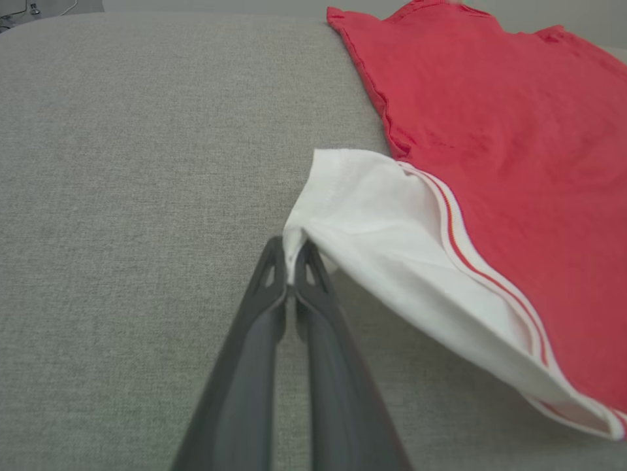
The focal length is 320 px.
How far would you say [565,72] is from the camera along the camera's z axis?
32.0 centimetres

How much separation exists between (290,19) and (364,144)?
9.10 inches

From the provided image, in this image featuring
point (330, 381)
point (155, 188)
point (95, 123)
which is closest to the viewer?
point (330, 381)

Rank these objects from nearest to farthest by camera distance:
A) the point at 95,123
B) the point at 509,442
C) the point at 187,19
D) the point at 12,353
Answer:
the point at 12,353
the point at 509,442
the point at 95,123
the point at 187,19

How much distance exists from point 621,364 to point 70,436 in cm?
25.6

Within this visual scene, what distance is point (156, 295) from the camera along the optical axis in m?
0.152

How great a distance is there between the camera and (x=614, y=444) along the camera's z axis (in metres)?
0.156

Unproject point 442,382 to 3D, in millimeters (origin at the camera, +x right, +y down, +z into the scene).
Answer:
(60, 68, 157)

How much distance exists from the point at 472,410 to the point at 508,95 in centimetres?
25.1

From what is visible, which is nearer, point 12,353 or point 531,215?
point 12,353

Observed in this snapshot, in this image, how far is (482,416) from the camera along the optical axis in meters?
0.153

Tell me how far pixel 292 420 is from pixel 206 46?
31.3 cm

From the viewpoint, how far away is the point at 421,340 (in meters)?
0.164

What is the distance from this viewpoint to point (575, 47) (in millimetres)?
368

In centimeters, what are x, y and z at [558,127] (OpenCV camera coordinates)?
(19.0, -8.4, 26.0)

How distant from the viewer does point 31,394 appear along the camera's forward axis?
12.4 cm

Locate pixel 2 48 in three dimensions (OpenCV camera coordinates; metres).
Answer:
(-0.315, -0.191, 0.272)

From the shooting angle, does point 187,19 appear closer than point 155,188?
No

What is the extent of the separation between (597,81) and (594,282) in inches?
9.74

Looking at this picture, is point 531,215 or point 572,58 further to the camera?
point 572,58

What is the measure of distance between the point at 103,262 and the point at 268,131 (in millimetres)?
135

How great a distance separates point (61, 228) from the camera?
0.161 m

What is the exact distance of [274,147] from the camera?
0.213 m
